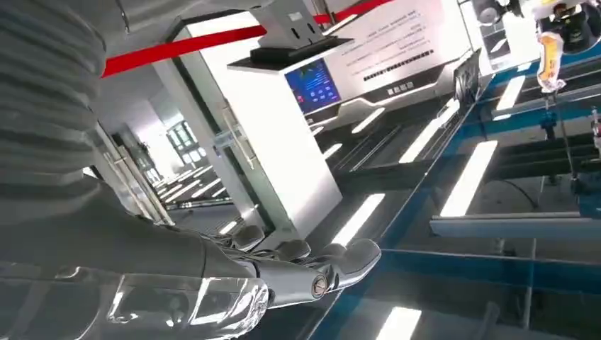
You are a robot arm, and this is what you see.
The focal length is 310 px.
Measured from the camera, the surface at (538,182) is 108.0 in away.
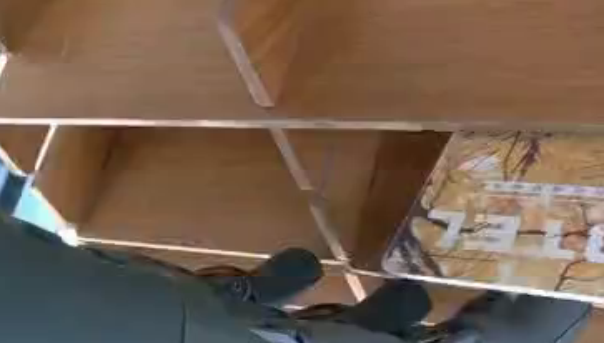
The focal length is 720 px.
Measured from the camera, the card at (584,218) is 4.1 in away.
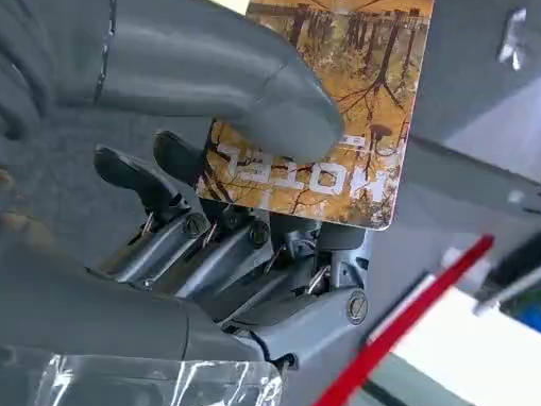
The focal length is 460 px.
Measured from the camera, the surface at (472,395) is 103.6 in away.
